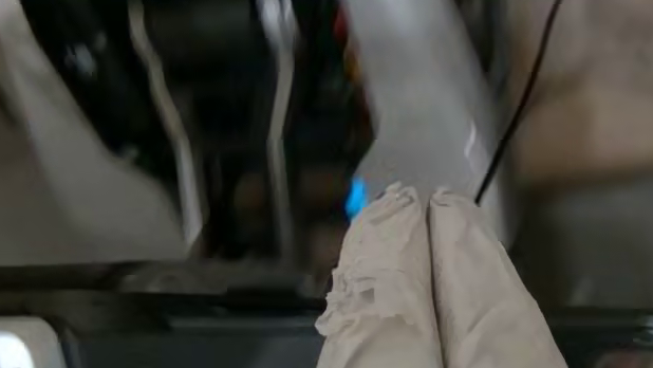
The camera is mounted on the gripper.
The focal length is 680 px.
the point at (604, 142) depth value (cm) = 98.4
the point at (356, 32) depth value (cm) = 66.0
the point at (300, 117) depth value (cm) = 76.0
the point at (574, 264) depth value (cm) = 109.3
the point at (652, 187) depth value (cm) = 99.4
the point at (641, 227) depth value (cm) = 103.2
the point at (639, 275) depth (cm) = 107.0
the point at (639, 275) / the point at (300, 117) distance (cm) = 65.5
